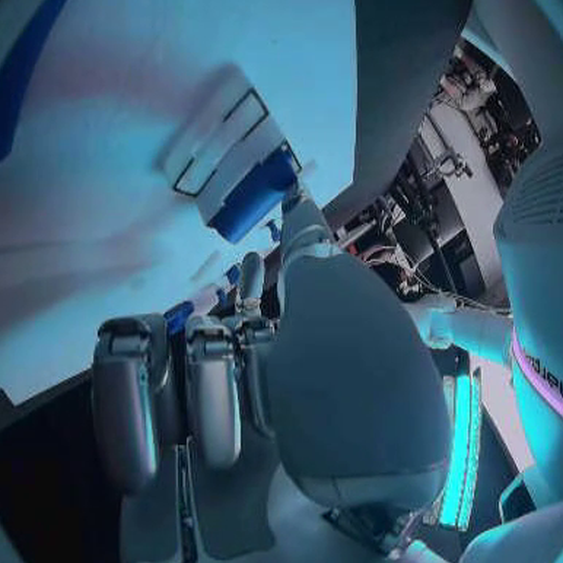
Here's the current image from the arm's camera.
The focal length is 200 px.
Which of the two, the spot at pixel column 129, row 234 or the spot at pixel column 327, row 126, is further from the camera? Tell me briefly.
The spot at pixel column 327, row 126, by depth.
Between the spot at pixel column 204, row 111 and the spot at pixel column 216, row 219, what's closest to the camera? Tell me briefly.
Looks like the spot at pixel column 204, row 111.
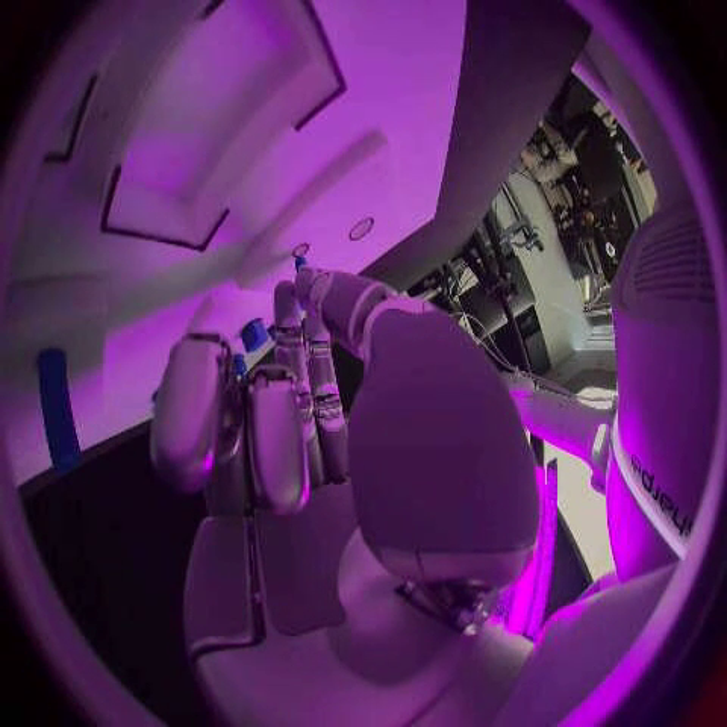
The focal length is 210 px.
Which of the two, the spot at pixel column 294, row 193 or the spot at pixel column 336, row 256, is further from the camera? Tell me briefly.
The spot at pixel column 336, row 256, by depth.
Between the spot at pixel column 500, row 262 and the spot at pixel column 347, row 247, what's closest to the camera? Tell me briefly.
Looks like the spot at pixel column 347, row 247.
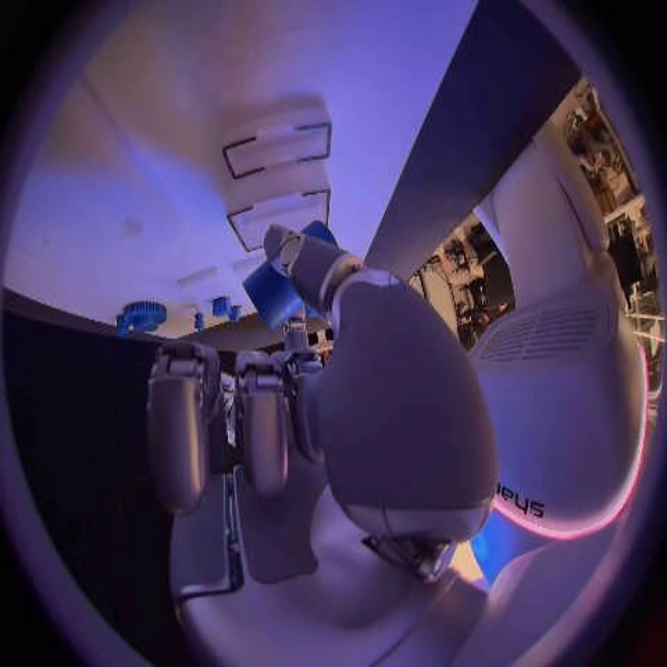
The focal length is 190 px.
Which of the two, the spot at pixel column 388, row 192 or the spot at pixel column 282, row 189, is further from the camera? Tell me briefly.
The spot at pixel column 388, row 192, by depth.
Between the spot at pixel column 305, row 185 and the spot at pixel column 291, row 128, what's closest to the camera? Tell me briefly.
Looks like the spot at pixel column 291, row 128.
